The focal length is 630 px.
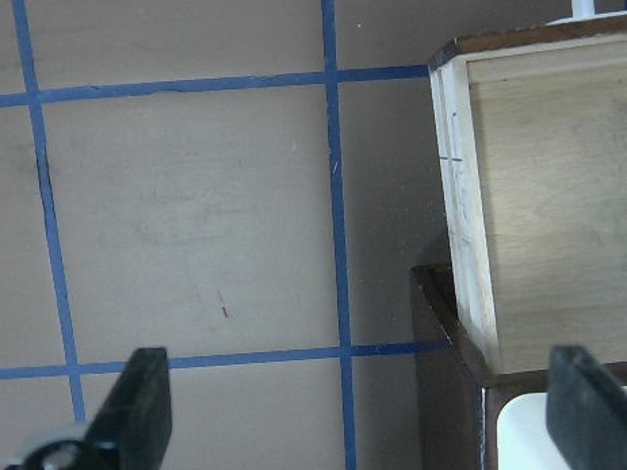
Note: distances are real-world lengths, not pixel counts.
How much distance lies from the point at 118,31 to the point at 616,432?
1.555 feet

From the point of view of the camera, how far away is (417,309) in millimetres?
517

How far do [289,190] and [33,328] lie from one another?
0.251 metres

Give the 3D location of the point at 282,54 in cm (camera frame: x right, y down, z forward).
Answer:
(-2.5, -14.3, 49.7)

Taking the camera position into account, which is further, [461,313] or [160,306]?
[160,306]

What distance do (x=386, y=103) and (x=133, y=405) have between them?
0.422 m

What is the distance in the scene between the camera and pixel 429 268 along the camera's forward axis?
530 millimetres

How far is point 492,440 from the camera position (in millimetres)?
342

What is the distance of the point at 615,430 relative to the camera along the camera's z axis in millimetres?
111

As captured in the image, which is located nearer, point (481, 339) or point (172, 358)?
point (481, 339)

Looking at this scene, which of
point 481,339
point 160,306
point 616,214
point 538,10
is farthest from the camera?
point 160,306

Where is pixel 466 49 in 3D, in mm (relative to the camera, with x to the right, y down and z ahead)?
(81, -98, 329)

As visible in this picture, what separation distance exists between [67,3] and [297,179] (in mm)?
227

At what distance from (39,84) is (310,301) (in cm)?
28.3

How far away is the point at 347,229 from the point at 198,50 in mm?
189

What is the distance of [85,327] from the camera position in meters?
0.550

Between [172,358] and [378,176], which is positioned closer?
[378,176]

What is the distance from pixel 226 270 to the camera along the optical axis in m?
0.539

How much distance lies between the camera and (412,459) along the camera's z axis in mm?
585

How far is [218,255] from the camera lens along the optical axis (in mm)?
536

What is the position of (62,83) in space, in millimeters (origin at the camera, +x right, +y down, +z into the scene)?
(-200, -121, 500)

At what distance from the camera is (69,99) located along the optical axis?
503mm

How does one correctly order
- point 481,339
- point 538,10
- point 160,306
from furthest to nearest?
point 160,306
point 538,10
point 481,339
